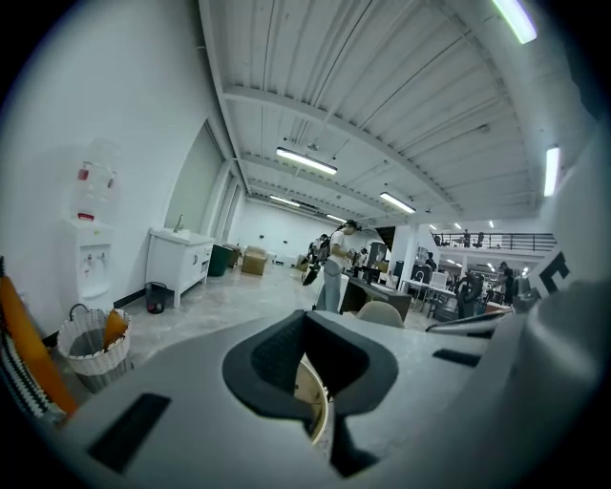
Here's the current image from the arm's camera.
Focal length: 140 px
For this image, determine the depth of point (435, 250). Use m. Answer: The camera is 4.066 metres from point (435, 250).
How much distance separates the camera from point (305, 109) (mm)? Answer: Approximately 1510 millimetres.
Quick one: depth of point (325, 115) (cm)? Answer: The camera is 158.6 centimetres from point (325, 115).
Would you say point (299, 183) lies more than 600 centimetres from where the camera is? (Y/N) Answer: N.
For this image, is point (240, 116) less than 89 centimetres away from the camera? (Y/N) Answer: N.
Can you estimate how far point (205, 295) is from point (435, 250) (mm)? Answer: They're about 6521 millimetres apart.
